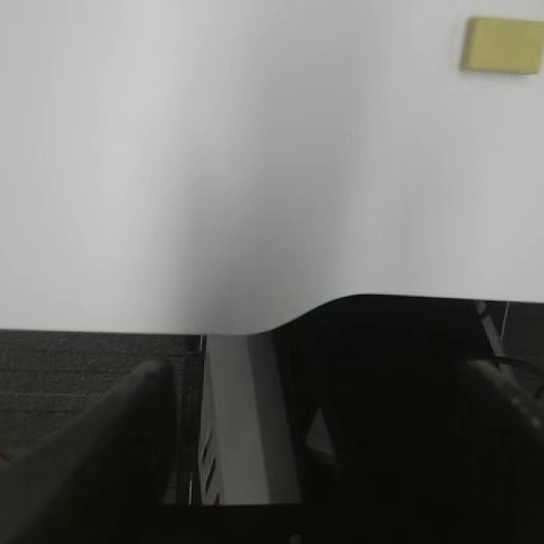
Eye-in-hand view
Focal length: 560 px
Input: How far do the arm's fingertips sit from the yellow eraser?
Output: Estimated at 17.9 centimetres.
